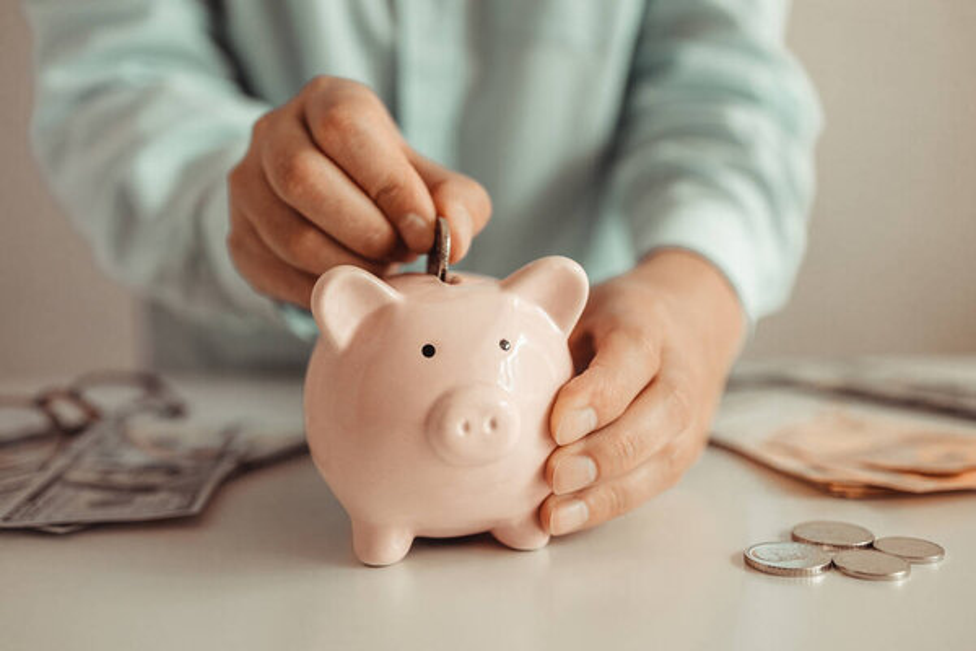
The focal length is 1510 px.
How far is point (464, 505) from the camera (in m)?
0.42
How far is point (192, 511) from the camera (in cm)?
46.7
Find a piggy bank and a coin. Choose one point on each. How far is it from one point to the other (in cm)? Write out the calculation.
Piggy bank: at (438, 401), depth: about 40.5 cm
Coin: at (788, 559), depth: about 42.3 cm
Difference in the image plane: about 10.8 cm
Depth difference = 42.3 - 40.5 = 1.8 cm
Distance = sqrt(difference in the image plane^2 + depth difference^2) = sqrt(10.8^2 + 1.8^2) = 10.9 cm
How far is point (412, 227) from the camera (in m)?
0.44
